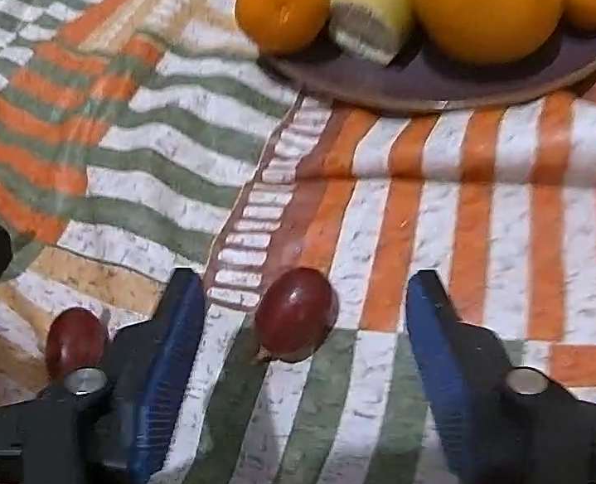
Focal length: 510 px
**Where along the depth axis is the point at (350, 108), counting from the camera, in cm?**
19.1 cm

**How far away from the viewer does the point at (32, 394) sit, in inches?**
5.6 in

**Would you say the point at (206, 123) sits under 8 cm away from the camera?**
no

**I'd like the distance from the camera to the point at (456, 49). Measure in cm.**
17.4 cm

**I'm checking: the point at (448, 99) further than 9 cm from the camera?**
yes

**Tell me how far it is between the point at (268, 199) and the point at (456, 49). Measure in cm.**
8.9 cm

